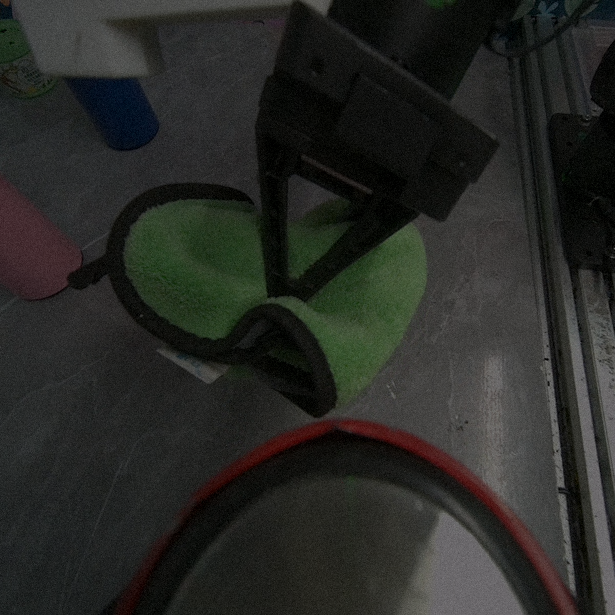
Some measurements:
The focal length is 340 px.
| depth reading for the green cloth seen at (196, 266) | 6 inches. |
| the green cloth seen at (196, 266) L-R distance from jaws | 3 inches left. |
